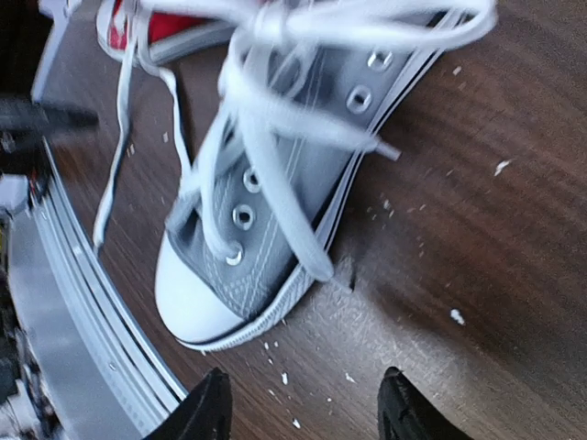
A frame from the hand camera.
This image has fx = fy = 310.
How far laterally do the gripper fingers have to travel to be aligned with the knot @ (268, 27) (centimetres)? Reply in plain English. The lateral move that lines the hand up with the knot @ (268, 27) is 1.0 centimetres to the left.
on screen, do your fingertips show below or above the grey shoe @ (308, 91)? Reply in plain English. The fingertips appear below the grey shoe @ (308, 91) in the image.
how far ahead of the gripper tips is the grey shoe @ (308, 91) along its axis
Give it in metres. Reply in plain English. The fingertips would draw level with the grey shoe @ (308, 91) after a forward move of 0.047 metres.
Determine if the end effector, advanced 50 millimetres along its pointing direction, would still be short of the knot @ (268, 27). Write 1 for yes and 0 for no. 0
